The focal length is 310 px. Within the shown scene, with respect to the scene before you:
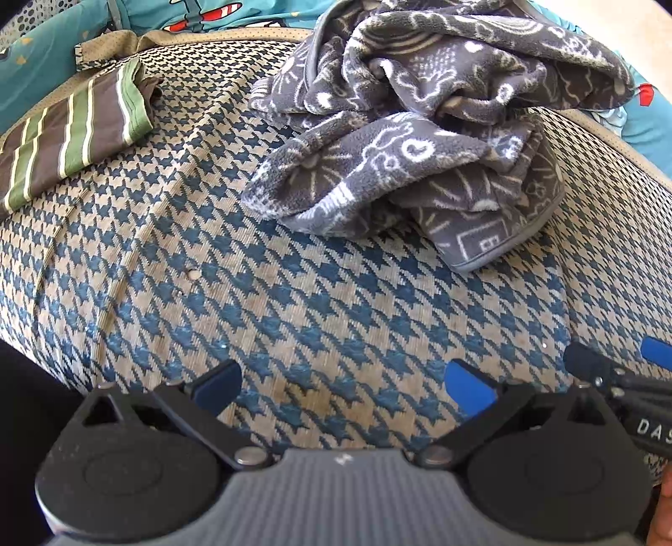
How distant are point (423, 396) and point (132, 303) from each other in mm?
188

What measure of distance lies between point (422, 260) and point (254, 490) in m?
0.184

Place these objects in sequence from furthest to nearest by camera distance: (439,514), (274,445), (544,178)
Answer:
(544,178), (274,445), (439,514)

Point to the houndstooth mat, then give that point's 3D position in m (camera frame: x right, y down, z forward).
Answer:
(294, 303), at (-0.029, 0.008, 0.183)

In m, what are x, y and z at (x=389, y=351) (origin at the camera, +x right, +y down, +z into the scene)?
(0.026, 0.035, 0.175)

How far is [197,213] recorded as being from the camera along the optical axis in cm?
20.4

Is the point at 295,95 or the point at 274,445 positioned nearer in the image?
the point at 274,445

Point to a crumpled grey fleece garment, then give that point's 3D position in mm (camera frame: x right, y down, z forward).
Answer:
(403, 139), at (29, -73, 138)

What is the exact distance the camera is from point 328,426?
15.6 centimetres

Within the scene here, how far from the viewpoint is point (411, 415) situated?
161mm

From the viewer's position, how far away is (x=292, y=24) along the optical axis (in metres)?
0.352

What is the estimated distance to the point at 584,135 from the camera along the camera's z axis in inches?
13.54

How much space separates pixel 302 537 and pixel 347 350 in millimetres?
136

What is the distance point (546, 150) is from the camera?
0.211 meters

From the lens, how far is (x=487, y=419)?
0.235 ft

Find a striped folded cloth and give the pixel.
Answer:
(72, 139)

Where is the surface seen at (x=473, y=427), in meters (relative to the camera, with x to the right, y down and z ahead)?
(0.033, 0.035, 0.069)

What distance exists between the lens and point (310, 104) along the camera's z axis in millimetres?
189

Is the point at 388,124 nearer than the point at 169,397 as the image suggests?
No

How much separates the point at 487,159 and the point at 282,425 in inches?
6.88
